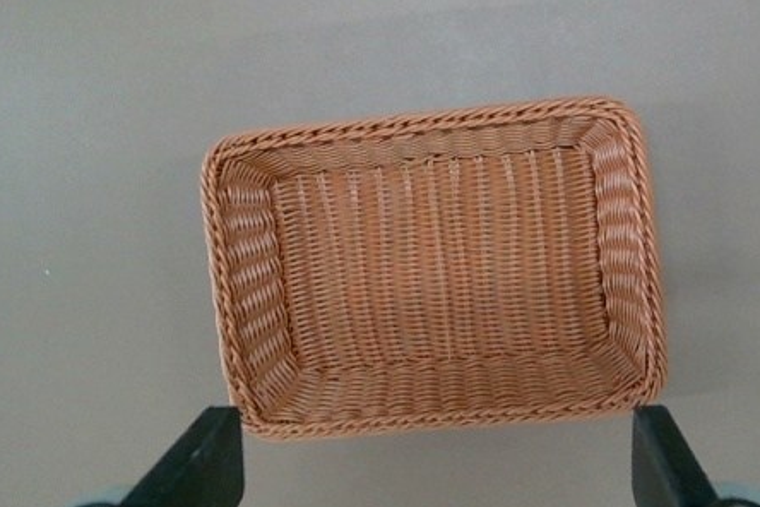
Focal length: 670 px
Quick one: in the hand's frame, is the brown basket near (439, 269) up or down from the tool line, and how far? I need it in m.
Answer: 0.054 m down
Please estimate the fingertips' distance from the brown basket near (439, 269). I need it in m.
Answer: ~0.389 m
